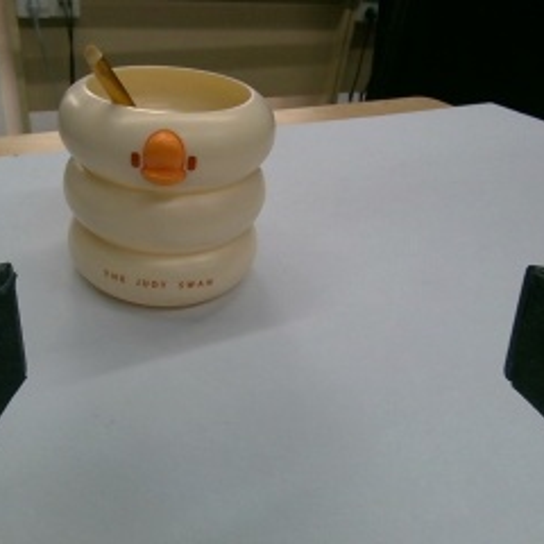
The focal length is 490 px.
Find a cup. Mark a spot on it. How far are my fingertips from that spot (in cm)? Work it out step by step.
Where the fingertips would meet: pixel (257, 280), depth ≈ 11.2 cm
Cup: pixel (164, 187), depth ≈ 20.9 cm
Forward = object depth - fingertip depth = 20.9 - 11.2 = 9.7 cm
Right of the fingertips ≈ -3.1 cm
Down from the fingertips ≈ -3.8 cm
Straight-line distance = √(forward² + right² + down²) = √(9.7² + (-3.1)² + (-3.8)²) = 10.9 cm
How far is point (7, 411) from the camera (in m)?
0.19
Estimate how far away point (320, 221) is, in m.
0.34
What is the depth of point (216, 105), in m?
0.27
